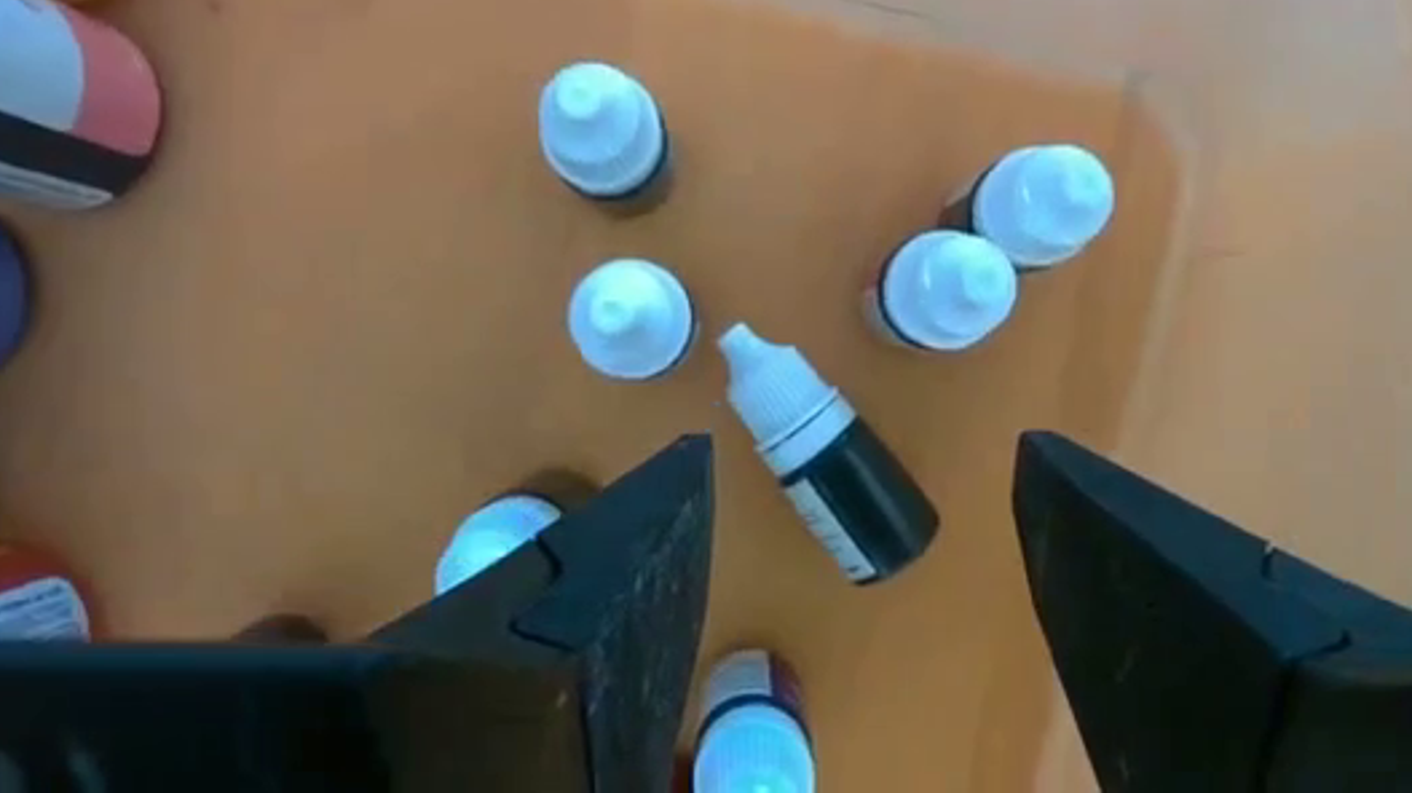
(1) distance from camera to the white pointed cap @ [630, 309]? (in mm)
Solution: Close to 118mm.
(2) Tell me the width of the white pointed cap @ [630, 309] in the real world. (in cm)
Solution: Just about 1.7cm.
